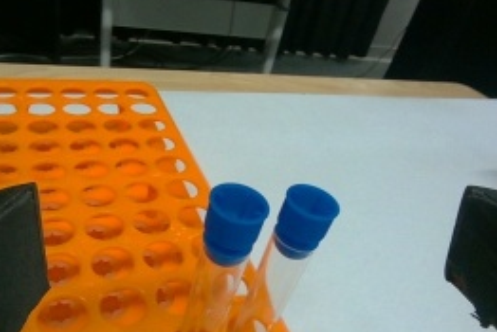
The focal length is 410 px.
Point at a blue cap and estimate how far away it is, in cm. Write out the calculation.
Location: (238, 205)
Endpoints: (213, 260), (247, 185)
Size in pixels = sqrt((247 - 213)^2 + (260 - 185)^2) = 82 px
Actual size: about 2.3 cm
Distance = focal length * actual size / size in pixels = 410 * 2.3 / 82 = 11.5 cm
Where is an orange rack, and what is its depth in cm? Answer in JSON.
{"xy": [82, 137], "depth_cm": 24.6}
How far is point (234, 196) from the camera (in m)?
0.113
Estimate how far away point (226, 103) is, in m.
0.429
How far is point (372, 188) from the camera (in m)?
0.353
